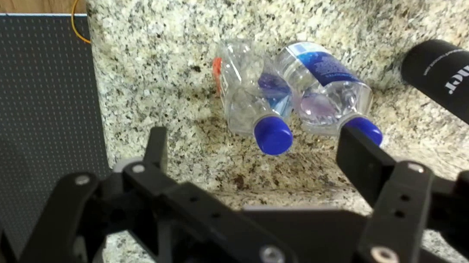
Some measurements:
Question: If the photo were a map with north at the top, would the dark blue plastic cap near column 271, row 132 be north of the black bottle near column 436, row 61?
Answer: no

Question: If the wrist camera were aimed at the dark blue plastic cap near column 271, row 132, which way should it pan to aim at the black bottle near column 436, row 61, right or left?
Answer: right

Question: Reading the photo row by row from the top, which of the dark blue plastic cap near column 271, row 132 or the black bottle near column 436, row 61 would you reach first?
Answer: the black bottle

Question: If the camera's view of one object were obstructed by the other after lining them up, which would be doing the obstructing, the black bottle near column 436, row 61 or the dark blue plastic cap near column 271, row 132?
Answer: the dark blue plastic cap

Question: Which direction, right or left, should a viewer glance to move from the dark blue plastic cap near column 271, row 132 over to the black bottle near column 436, row 61 in this picture?
Answer: right

Question: Suppose the dark blue plastic cap near column 271, row 132 and the black bottle near column 436, row 61 were shifted, keeping their distances from the camera, so it looked straight through both. Which would be at the back, the dark blue plastic cap near column 271, row 132 or the black bottle near column 436, row 61?
Answer: the black bottle

